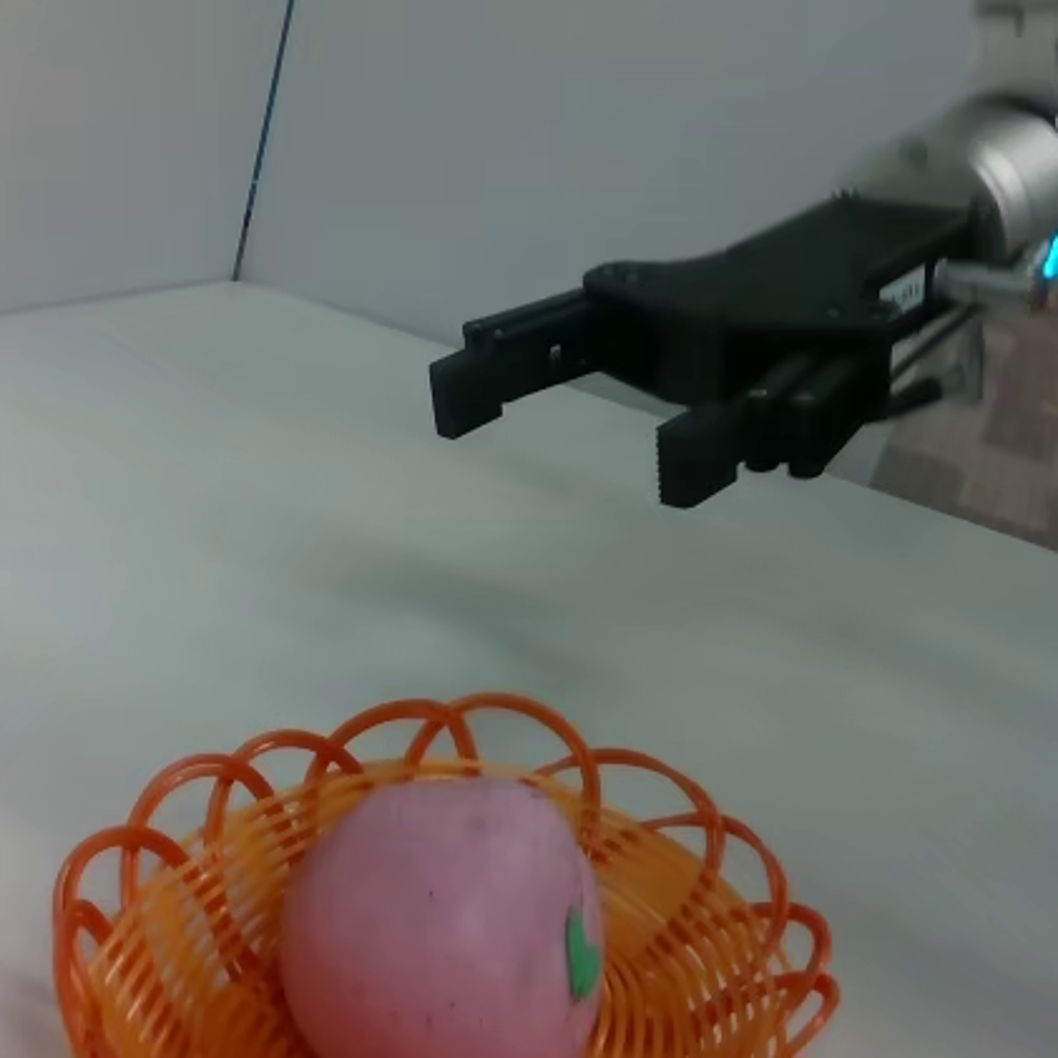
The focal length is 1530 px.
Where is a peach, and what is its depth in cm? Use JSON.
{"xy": [446, 948], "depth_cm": 25.1}
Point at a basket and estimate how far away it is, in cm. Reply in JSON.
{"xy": [167, 1003], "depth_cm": 26.6}
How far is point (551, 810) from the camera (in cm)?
28.0
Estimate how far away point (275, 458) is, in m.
0.609
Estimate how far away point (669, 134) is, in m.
0.802
